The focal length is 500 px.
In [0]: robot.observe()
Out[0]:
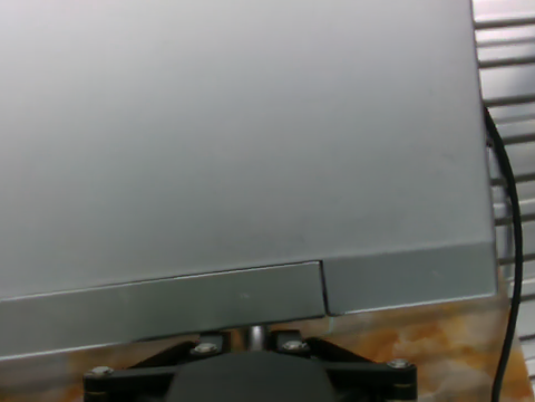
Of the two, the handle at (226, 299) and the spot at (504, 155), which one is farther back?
spot at (504, 155)
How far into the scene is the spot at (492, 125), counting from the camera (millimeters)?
520
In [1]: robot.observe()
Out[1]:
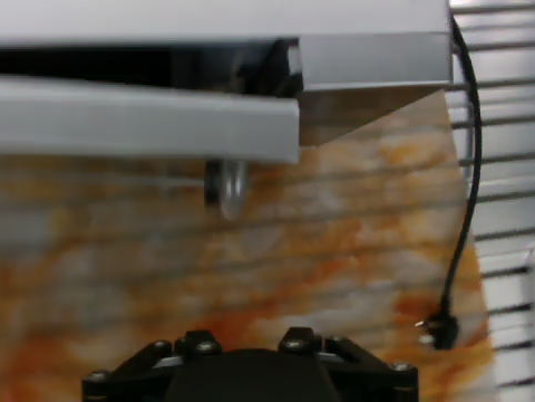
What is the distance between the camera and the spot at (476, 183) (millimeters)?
551
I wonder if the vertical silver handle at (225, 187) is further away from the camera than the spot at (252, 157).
yep
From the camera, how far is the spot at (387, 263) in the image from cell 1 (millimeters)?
534
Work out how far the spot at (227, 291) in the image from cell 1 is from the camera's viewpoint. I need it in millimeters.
502
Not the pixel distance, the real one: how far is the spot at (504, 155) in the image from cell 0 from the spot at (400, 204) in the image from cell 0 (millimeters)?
354
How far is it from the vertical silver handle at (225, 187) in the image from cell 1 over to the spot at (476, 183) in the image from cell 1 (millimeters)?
366
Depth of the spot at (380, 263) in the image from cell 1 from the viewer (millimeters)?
533
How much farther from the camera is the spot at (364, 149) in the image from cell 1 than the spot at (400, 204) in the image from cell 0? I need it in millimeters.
314
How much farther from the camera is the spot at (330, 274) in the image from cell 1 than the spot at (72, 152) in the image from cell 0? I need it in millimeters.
322
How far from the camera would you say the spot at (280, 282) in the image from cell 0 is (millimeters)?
211
